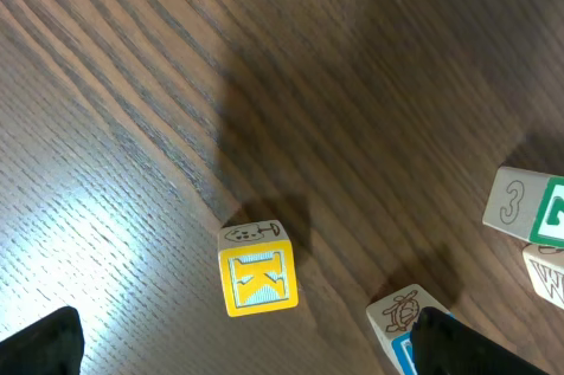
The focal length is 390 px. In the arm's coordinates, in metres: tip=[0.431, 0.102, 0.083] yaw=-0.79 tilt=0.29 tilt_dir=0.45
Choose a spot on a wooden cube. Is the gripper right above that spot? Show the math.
Wooden cube: at (545, 207)
Where the gripper would land: (227, 252)
Offset right in the image ≈ 0.133 m
Offset up in the image ≈ 0.018 m
Image right, in the arm's axes = (cos(yaw), sin(yaw)) = (cos(-0.79), sin(-0.79)) = (0.704, -0.710)
Image up, in the arm's axes = (-sin(yaw), cos(yaw)) = (0.710, 0.704)
Move = offset right × image right + offset up × image up = 0.133 × (0.704, -0.710) + 0.018 × (0.710, 0.704) = (0.106, -0.082) m
Goal = tip + move = (0.431, 0.102) + (0.106, -0.082) = (0.537, 0.020) m
Distance to move = √(0.106² + (-0.082)²) = 0.134 m
Lined up (within 0.02 m)? 0.134 ≥ 0.02, so no
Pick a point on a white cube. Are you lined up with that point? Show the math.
White cube: at (392, 312)
Where the gripper would land: (227, 252)
Offset right in the image ≈ 0.079 m
Offset up in the image ≈ -0.038 m
Image right, in the arm's axes = (cos(yaw), sin(yaw)) = (cos(-0.79), sin(-0.79)) = (0.704, -0.710)
Image up, in the arm's axes = (-sin(yaw), cos(yaw)) = (0.710, 0.704)
Move = offset right × image right + offset up × image up = 0.079 × (0.704, -0.710) + (-0.038) × (0.710, 0.704) = (0.029, -0.083) m
Goal = tip + move = (0.431, 0.102) + (0.029, -0.083) = (0.460, 0.019) m
Distance to move = √(0.029² + (-0.083)²) = 0.088 m
Lined up (within 0.02 m)? 0.088 ≥ 0.02, so no
